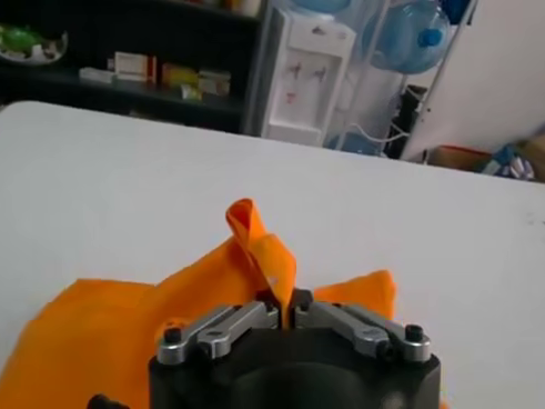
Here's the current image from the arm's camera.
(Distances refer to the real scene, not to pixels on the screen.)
point (531, 172)–point (522, 130) distance	0.38 m
point (526, 155) distance from viewpoint	2.13 m
spatial distance point (526, 155) to point (433, 143)	0.51 m
point (433, 143) z-depth	2.22 m
lens-to-point (522, 130) distance	2.24 m
3D dist point (128, 260) to point (383, 129)	1.95 m
point (383, 129) distance from viewpoint	2.07 m
